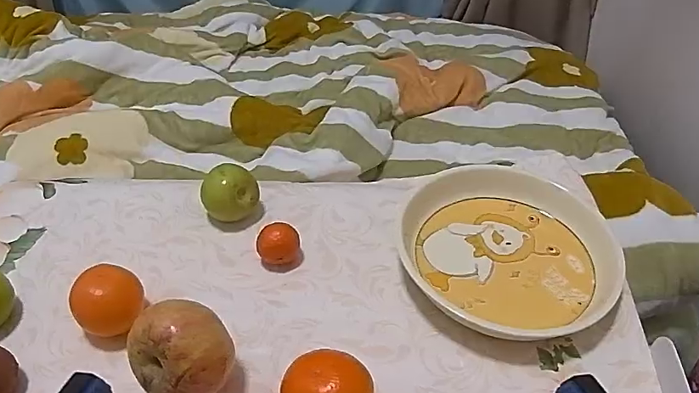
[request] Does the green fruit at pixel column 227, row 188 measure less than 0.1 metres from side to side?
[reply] Yes
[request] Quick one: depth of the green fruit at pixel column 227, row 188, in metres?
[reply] 0.451 metres
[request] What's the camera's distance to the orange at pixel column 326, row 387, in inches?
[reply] 12.2 inches
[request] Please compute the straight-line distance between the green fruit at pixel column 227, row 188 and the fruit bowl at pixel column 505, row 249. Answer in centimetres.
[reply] 25.1 centimetres
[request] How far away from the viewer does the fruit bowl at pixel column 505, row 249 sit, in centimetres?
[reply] 44.4 centimetres
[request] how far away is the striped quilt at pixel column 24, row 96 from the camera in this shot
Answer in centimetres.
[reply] 92.7 centimetres
